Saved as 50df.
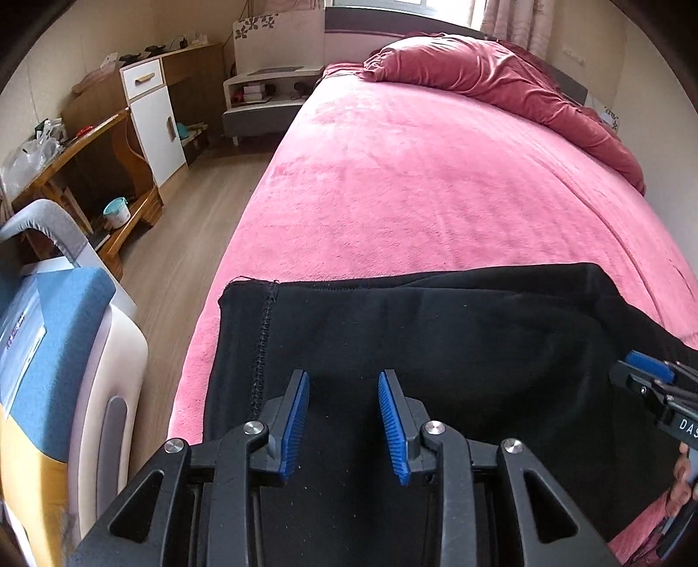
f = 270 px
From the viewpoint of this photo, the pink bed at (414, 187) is 24.3 cm away.
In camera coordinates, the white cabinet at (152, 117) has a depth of 72.1 cm.
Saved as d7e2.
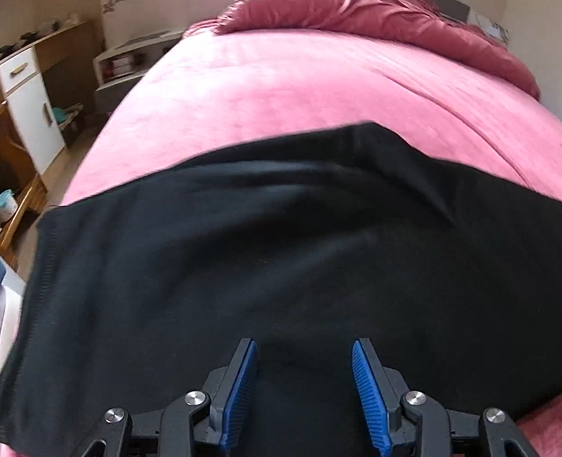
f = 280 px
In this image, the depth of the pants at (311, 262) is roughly 15.1 cm.
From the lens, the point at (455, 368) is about 11.2 cm away.
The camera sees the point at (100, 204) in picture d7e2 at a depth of 17.8 cm.
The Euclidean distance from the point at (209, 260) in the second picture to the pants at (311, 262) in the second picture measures 5.5 cm.
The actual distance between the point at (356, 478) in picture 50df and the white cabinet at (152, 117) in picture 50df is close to 134.9 cm.
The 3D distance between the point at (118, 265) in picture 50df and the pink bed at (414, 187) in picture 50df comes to 100.1 cm.
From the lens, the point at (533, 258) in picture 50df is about 19.3 cm away.
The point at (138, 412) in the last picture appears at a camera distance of 9.8 cm.
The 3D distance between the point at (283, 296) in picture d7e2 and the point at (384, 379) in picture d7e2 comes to 6.9 cm.
